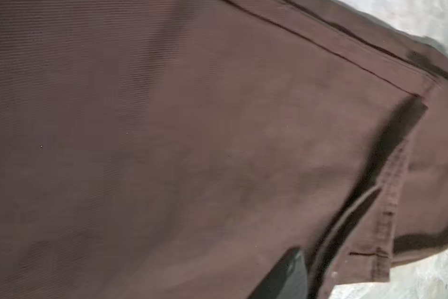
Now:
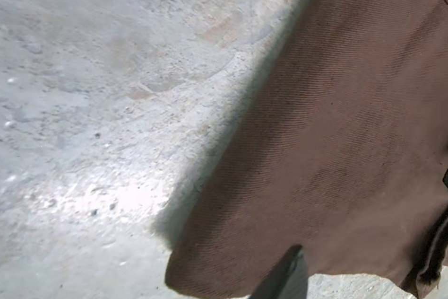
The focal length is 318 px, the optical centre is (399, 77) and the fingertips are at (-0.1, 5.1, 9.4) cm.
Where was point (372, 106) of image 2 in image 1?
[123, 141]
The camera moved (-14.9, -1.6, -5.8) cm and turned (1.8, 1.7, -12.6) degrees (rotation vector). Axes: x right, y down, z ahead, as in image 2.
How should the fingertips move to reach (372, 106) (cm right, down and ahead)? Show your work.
In image 1: (123, 141)
Lens distortion: small
With the camera's turn undone = (123, 141) rotated by (-1.8, -1.7, 12.6) degrees = (96, 88)
Disparity in x = 96 − 372 = -276 px
Pixels from centre = 96 − 399 = -303 px
Depth = (focal length × move right − pixels from centre × move ahead) / disparity = (318 × (-14.9) − (-303) × (-5.8)) / (-276) = (-4738.2 − 1757.4) / (-276) = -6495.6 / (-276) = 23.5 cm
Right of the camera ≈ -2.0 cm
Down from the camera ≈ 2.0 cm
From the fingertips = (right, down, depth) − fingertips = (-2.0, 2.0, 23.5) − (-0.1, 5.1, 9.4) = (-1.9, -3.1, 14.1) cm
Would the fingertips close on that exact spot? no
